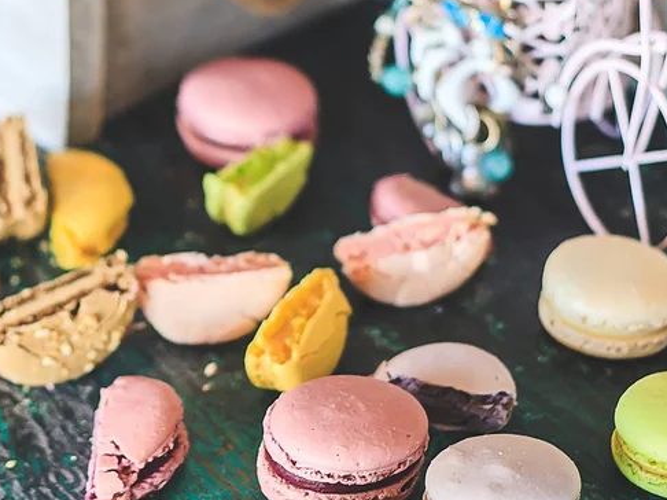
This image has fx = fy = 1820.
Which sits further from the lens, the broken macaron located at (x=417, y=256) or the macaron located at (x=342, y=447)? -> broken macaron
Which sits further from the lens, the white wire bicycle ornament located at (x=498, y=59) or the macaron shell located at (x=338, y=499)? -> white wire bicycle ornament
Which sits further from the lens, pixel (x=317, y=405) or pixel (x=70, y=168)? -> pixel (x=70, y=168)
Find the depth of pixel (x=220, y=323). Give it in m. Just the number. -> 0.539
